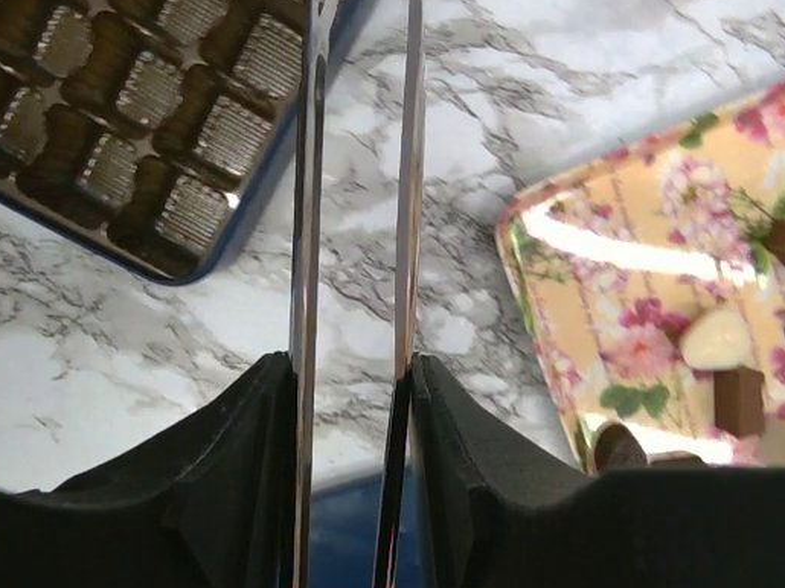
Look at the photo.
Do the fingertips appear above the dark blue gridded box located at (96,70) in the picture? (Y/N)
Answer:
N.
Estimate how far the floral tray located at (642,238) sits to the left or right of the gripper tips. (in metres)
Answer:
0.144 m to the right.
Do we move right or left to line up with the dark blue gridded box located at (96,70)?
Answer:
Left.
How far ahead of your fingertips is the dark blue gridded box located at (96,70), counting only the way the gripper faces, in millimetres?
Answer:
Approx. 161 mm.
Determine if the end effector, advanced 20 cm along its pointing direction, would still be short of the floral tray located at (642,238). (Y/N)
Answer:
N.
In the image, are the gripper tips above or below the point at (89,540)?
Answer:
Above.
